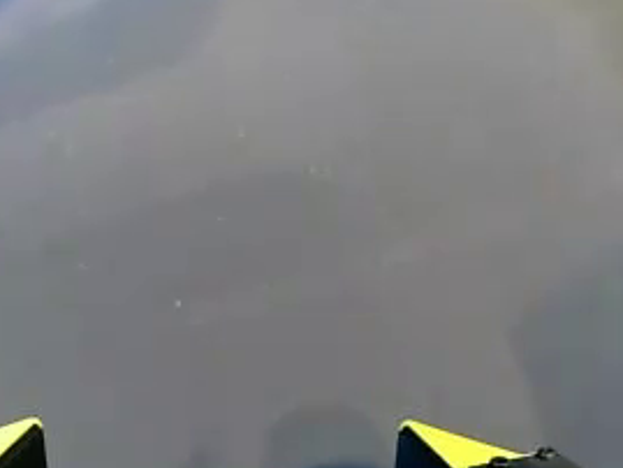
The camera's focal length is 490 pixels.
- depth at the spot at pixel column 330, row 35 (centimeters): 38.5
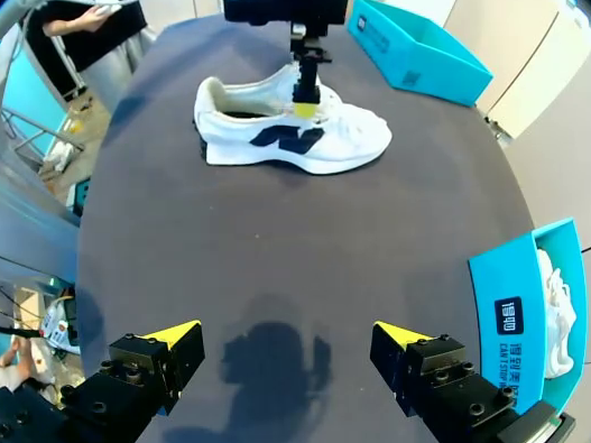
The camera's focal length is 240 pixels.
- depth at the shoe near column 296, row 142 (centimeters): 29.6
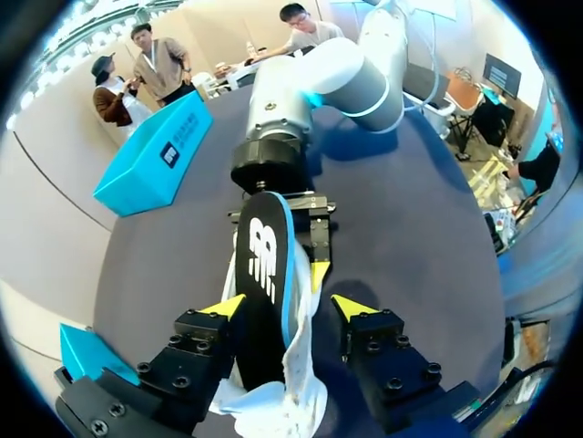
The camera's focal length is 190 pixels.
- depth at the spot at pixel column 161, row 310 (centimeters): 27.0
